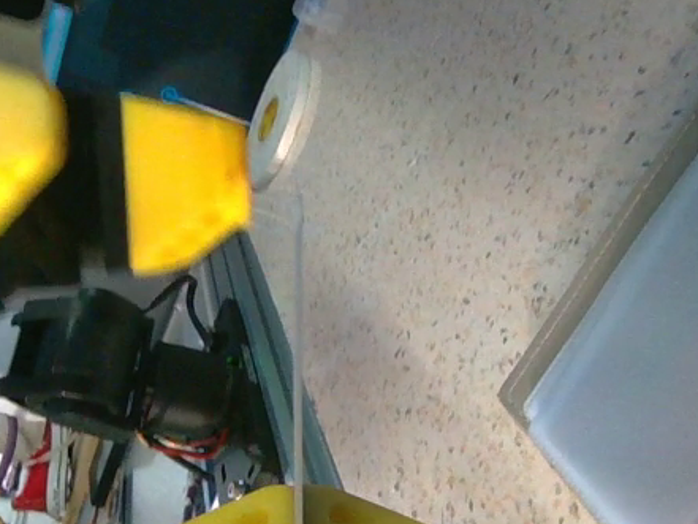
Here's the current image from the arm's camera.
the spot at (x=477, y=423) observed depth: 22 centimetres
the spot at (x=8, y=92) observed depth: 12 centimetres
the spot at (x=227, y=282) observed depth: 57 centimetres
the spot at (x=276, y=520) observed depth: 8 centimetres
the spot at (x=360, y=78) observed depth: 41 centimetres
